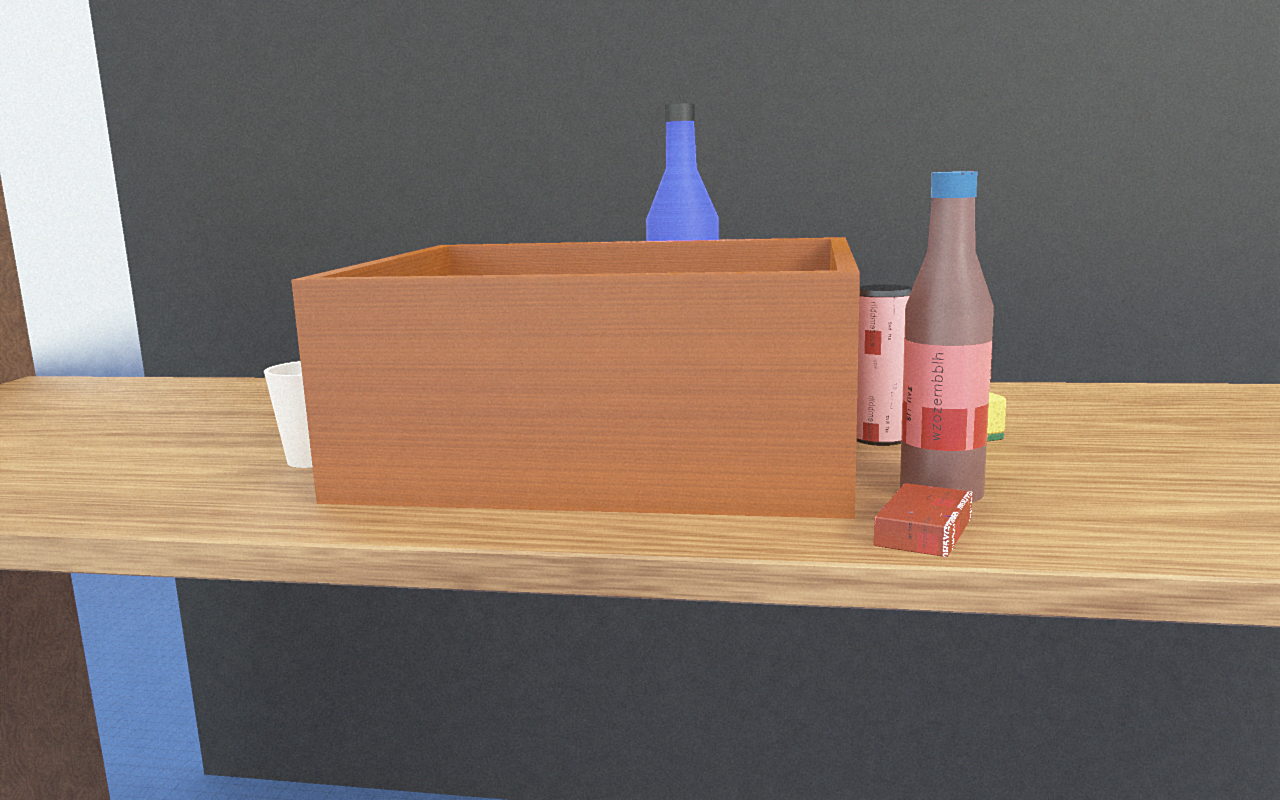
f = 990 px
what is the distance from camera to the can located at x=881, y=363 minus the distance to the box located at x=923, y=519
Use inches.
8.4 in
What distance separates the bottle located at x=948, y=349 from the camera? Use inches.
26.9 in
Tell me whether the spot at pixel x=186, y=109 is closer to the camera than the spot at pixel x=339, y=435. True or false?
False
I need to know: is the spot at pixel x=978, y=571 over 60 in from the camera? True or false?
False
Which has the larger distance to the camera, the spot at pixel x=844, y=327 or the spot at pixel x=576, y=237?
The spot at pixel x=576, y=237
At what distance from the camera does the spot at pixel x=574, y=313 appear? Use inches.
27.1 in
